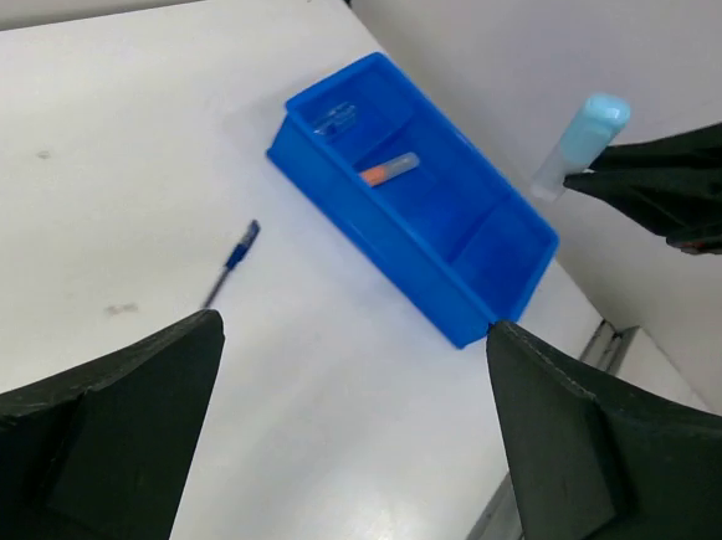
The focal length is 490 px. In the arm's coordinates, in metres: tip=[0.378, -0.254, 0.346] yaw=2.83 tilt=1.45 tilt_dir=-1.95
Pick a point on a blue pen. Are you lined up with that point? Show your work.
Blue pen: pixel (254, 229)
Where the gripper would land if it went straight down: (175, 473)
Offset right in the picture ~ 0.029 m
Offset up in the picture ~ 0.247 m
Picture right, in the arm's axes = (cos(yaw), sin(yaw)) = (cos(2.83), sin(2.83)) = (-0.952, 0.307)
Picture up, in the arm's axes = (-sin(yaw), cos(yaw)) = (-0.307, -0.952)
Move = offset right * picture right + offset up * picture up = 0.029 * (-0.952, 0.307) + 0.247 * (-0.307, -0.952) = (-0.103, -0.226) m
New position = tip + move = (0.378, -0.254) + (-0.103, -0.226) = (0.275, -0.480) m
Length of the move = sqrt((-0.103)**2 + (-0.226)**2) = 0.248 m
Lined up (within 0.02 m)? 0.248 >= 0.02, so no
